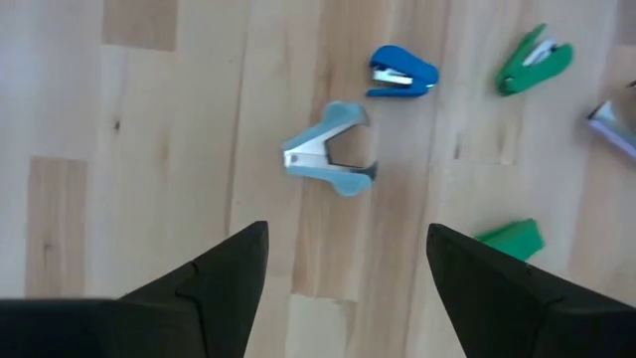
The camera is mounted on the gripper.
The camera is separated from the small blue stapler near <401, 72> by 0.182 m.
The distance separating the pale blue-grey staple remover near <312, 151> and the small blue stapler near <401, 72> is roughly 0.068 m.
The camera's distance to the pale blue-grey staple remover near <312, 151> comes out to 0.187 m.
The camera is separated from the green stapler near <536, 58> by 0.181 m.
